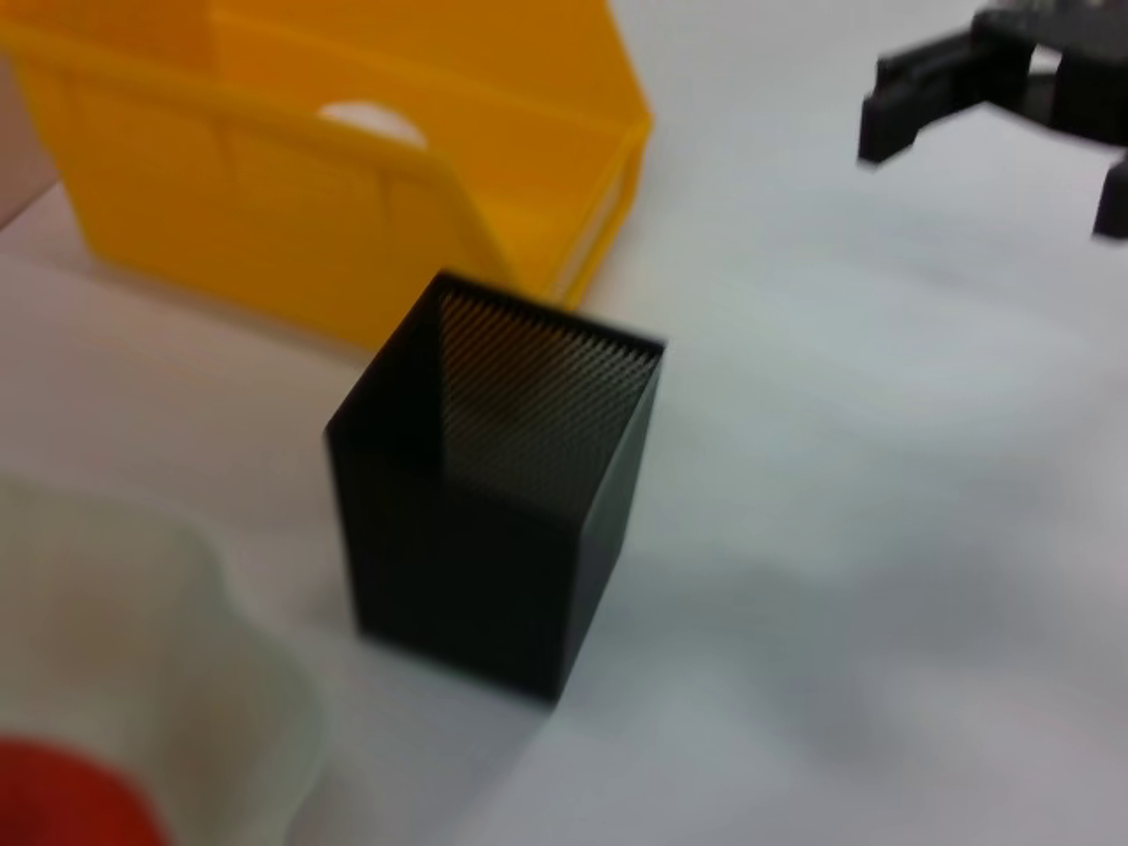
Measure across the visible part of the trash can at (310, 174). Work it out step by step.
Actual span ≈ 23.4 cm
Edge pixels: (60, 174), (640, 174)
Span in the image = 640 - 60 = 580 px
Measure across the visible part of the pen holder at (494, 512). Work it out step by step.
Actual span ≈ 11.8 cm
Edge pixels: (420, 654), (532, 303)
Span in the image = sqrt((532 - 420)^2 + (654 - 303)^2) = 368 px
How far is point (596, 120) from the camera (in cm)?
46.1
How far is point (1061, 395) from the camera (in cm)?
46.5
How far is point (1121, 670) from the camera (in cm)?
37.5
